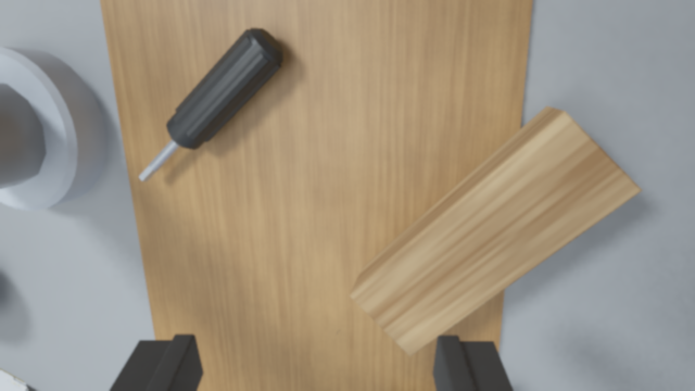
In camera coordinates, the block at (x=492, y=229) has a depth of 6 in.
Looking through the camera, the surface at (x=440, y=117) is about 7 in away.
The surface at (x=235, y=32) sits 8 in from the camera.
